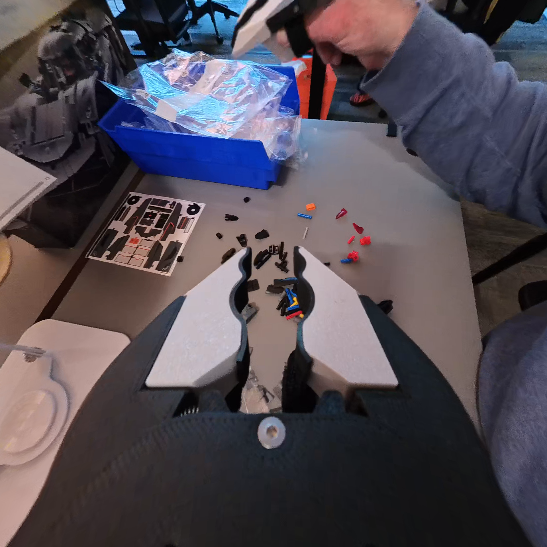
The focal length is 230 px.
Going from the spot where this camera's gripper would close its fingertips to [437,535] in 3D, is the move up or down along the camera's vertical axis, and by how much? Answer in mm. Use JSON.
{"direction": "down", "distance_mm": 58}

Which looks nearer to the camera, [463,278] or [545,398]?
[545,398]

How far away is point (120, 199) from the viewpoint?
43.7 centimetres

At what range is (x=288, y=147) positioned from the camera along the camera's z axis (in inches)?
14.59

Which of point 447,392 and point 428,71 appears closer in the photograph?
point 447,392

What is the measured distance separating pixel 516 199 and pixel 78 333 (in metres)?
0.630

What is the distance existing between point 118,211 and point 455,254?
569 mm

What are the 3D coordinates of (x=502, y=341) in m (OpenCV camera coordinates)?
(0.272, 0.080, 0.272)

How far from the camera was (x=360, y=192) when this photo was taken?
405mm

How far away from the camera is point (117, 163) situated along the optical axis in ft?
1.486

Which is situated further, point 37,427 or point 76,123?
point 76,123

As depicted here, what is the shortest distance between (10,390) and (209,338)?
40.0 cm

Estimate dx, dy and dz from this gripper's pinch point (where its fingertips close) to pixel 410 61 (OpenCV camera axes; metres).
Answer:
(0.149, -0.215, 0.097)

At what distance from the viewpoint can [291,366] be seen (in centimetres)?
28.4

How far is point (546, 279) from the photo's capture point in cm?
109.1

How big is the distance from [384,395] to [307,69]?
1867 mm

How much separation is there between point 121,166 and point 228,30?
311.9 centimetres

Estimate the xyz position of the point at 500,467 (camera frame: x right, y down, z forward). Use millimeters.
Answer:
(212, 180, 214)

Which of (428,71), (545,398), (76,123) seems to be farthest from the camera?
(76,123)

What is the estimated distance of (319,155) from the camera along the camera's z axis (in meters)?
0.454

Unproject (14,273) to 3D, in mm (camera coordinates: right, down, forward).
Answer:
(-426, 0, 377)

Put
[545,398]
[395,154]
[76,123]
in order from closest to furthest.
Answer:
[545,398] → [76,123] → [395,154]

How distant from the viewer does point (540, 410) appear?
19.5 cm

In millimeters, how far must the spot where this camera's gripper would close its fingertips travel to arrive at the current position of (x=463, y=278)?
317

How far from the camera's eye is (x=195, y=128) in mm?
353

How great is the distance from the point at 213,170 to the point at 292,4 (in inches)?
9.21

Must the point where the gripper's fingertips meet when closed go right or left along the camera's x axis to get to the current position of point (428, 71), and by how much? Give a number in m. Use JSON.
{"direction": "right", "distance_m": 0.170}
